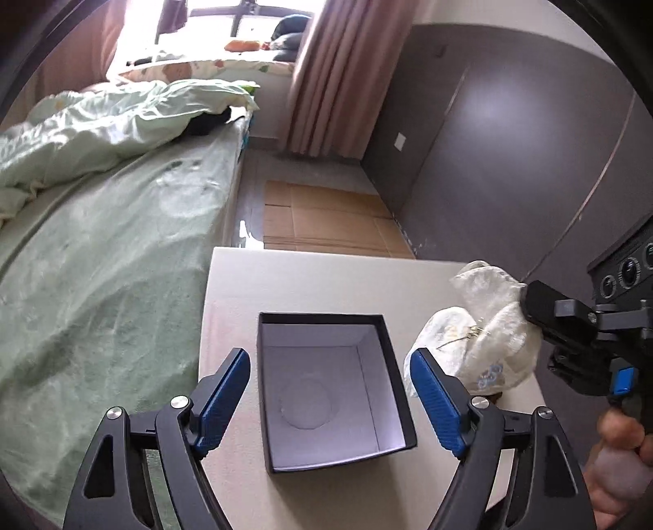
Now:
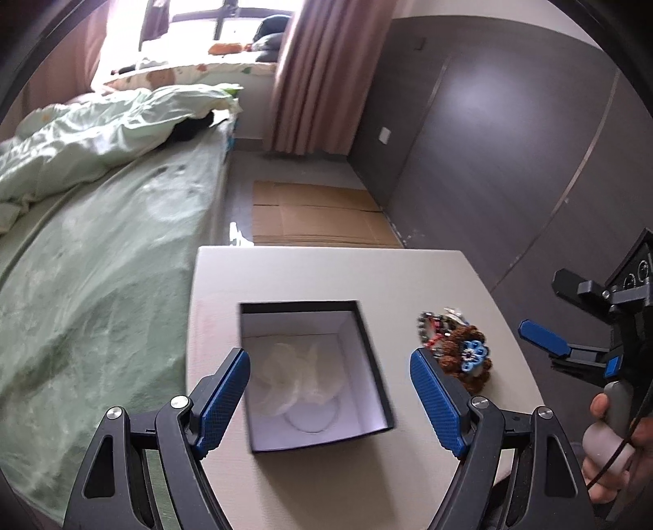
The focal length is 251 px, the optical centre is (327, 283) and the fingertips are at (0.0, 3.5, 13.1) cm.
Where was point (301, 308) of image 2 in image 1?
[323, 321]
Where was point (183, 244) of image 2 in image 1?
[197, 242]
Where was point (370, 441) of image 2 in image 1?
[388, 461]
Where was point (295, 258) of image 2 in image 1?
[311, 265]
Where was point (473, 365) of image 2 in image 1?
[488, 382]
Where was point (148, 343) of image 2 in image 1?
[156, 346]
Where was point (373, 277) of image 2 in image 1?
[391, 289]
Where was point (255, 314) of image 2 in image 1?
[275, 325]
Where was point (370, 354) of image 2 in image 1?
[393, 371]
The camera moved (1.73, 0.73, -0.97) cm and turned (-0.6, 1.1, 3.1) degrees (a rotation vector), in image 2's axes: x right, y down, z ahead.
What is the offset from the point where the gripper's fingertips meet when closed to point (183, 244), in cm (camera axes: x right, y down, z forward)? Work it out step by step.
Same point in image 1: (197, 242)
Lens distortion: too large to triangulate
Estimated depth ≈ 29.5 cm
Right of the camera ≈ -19.3 cm
Down from the camera ≈ -5.3 cm
Offset = (right, down, depth) − fingertips = (-19.3, -5.3, 29.5) − (0.0, 3.5, 13.1) = (-19.3, -8.8, 16.4) cm
Would the fingertips close on that exact spot? no
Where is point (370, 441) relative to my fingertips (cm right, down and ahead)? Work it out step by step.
Same point in image 1: (388, 461)
Lens distortion: too large to triangulate
Estimated depth ≈ 19.1 cm
Right of the camera ≈ 3.8 cm
Down from the camera ≈ 14.2 cm
Offset = (right, down, depth) − fingertips = (3.8, 14.2, 19.1) − (0.0, 3.5, 13.1) = (3.8, 10.7, 6.0) cm
Would the fingertips close on that exact spot? no
